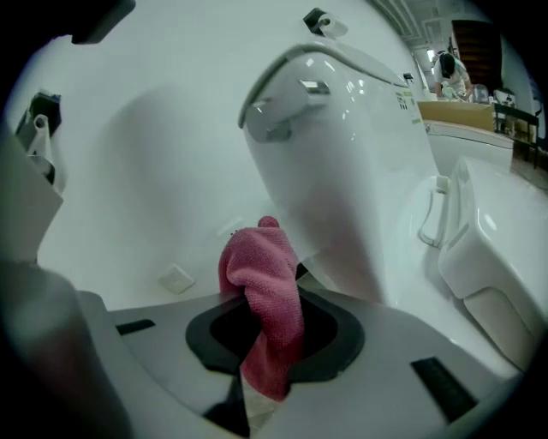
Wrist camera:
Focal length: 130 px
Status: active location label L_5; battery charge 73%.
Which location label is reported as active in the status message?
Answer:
The active location label is L_5.
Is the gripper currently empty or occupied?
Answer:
Occupied
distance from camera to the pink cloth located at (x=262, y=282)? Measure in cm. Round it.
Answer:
8
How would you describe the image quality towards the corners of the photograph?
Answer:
The corners are darkened by a heavy black vignette, consistent with a wide-angle lens.
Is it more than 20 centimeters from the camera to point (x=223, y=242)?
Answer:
yes
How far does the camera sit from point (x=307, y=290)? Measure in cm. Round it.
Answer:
9
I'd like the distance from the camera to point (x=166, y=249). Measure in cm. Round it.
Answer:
30
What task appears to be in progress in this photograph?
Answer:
A toilet appears to be being wiped with a cloth.
